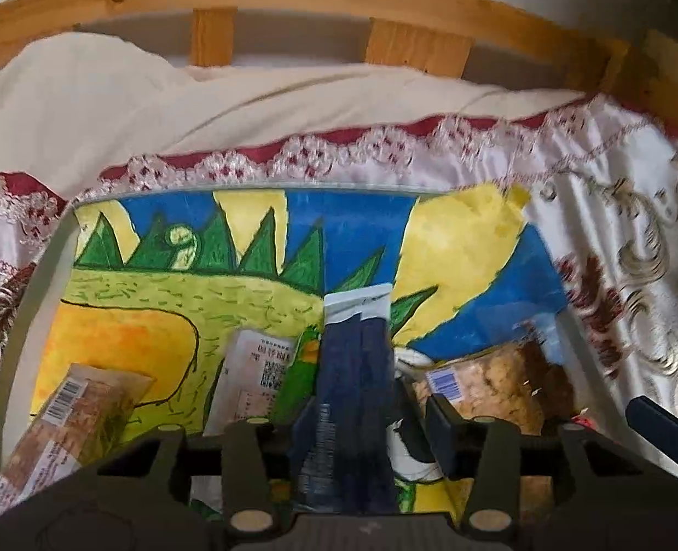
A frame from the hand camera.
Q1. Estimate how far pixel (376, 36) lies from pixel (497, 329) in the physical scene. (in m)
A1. It comes to 0.333 meters.

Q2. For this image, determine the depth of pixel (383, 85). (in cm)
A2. About 36.9 centimeters.

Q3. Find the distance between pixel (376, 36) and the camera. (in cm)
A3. Depth: 38.4 centimeters.

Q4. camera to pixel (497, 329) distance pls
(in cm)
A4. Close to 24.0 centimeters.

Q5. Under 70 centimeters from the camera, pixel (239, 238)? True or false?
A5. True.

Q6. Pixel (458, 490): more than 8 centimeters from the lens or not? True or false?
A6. True.

